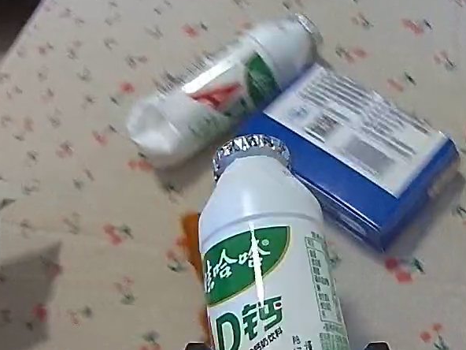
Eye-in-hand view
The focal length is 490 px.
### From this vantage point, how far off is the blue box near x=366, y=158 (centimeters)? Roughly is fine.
It's roughly 21 centimeters from the lens.

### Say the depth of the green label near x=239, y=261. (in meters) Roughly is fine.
Its depth is about 0.12 meters.

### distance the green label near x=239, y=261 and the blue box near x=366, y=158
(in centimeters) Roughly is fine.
Close to 11 centimeters.

